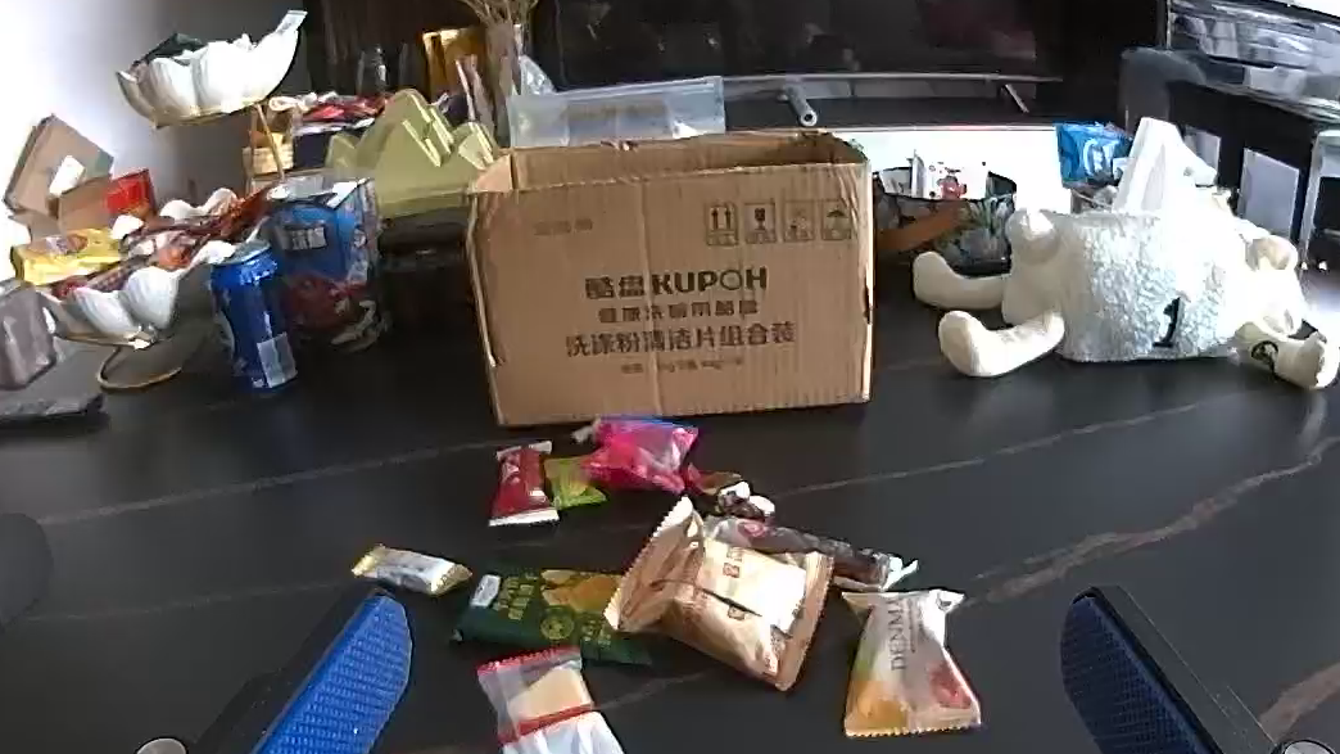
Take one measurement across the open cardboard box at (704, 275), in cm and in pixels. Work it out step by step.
Real size ≈ 23.3 cm
Opposite edges: (473, 293), (874, 263)
Size in the image = √((874 - 473)² + (293 - 263)²) = 402 px
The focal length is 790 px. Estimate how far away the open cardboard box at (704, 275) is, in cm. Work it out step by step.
Depth = focal length · real size / size in the image = 790 · 23.3 / 402 = 45.8 cm
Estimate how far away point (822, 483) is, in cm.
42.5
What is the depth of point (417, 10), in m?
1.763
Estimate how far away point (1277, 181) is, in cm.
161.5
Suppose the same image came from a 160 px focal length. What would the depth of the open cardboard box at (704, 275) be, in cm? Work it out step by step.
Depth = focal length · real size / size in the image = 160 · 23.3 / 402 = 9.3 cm
